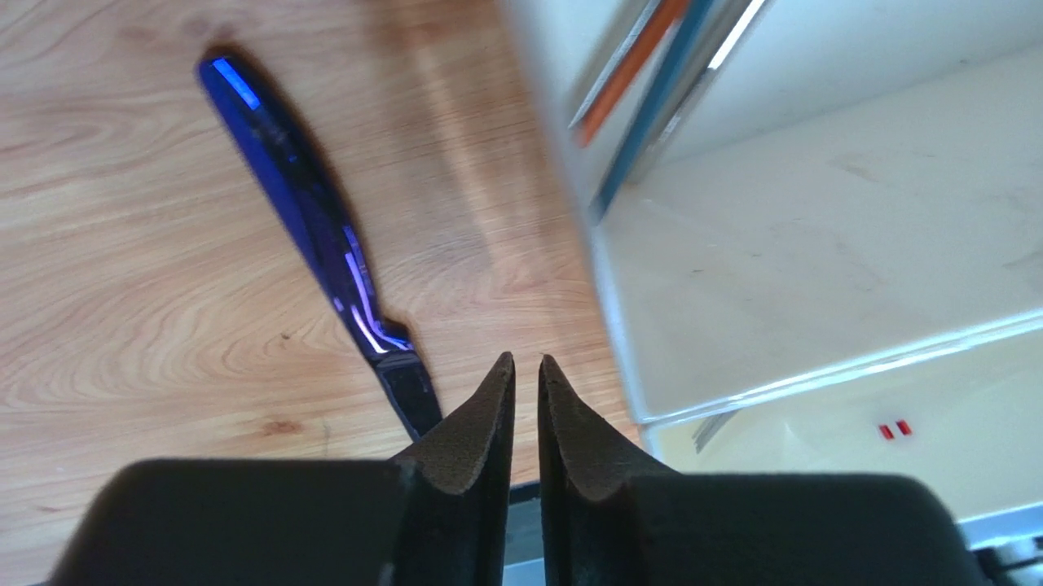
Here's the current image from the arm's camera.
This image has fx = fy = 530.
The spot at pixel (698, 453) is 1 inch above the table.
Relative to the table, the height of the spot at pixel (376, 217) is 0 inches.
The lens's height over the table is 5 inches.
